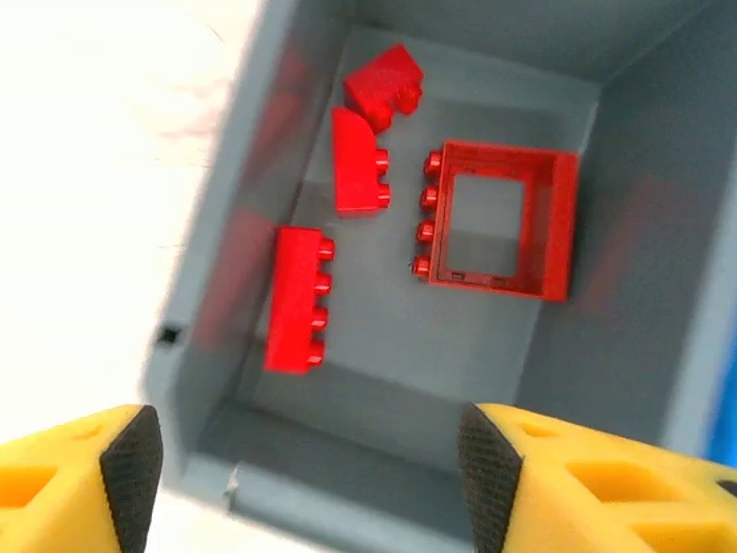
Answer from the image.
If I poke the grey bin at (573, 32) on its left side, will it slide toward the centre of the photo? no
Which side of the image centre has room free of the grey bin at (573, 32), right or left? left
